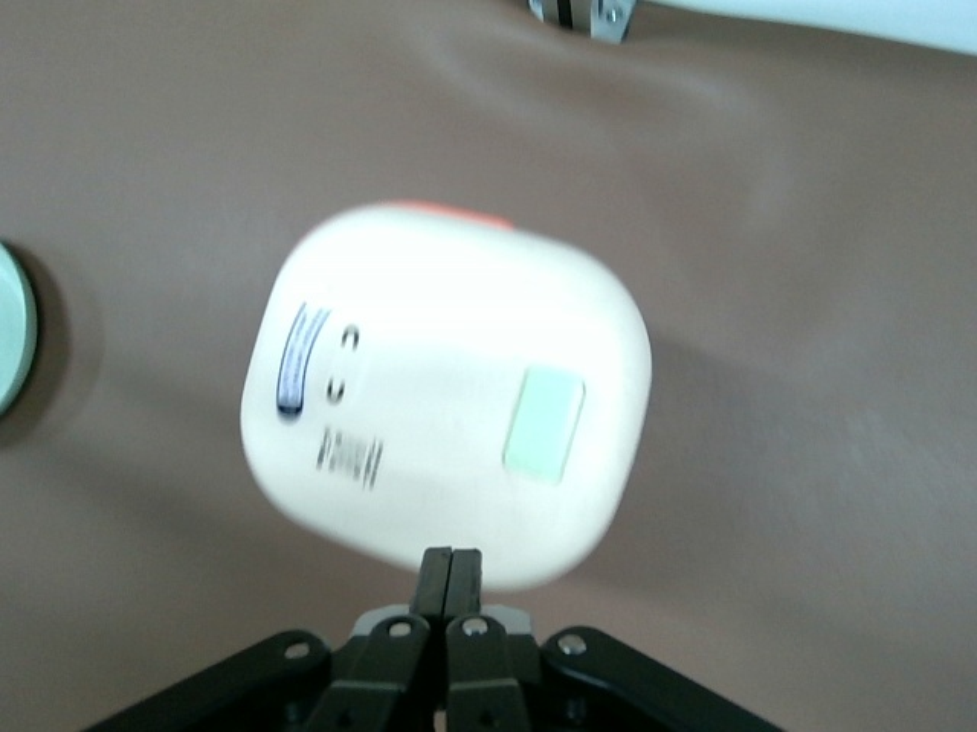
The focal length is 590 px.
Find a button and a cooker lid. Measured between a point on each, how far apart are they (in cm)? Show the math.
Button: at (542, 427), depth ~ 25.6 cm
Cooker lid: at (443, 410), depth ~ 26.1 cm
Offset in the image plane ~ 4.4 cm
Depth offset = 26.1 - 25.6 = 0.5 cm
Total distance = sqrt(offset in the image plane**2 + depth offset**2) = sqrt(4.4**2 + 0.5**2) = 4.4 cm
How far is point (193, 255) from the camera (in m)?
0.503
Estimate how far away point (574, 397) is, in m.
0.255
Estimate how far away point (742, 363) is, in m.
0.412
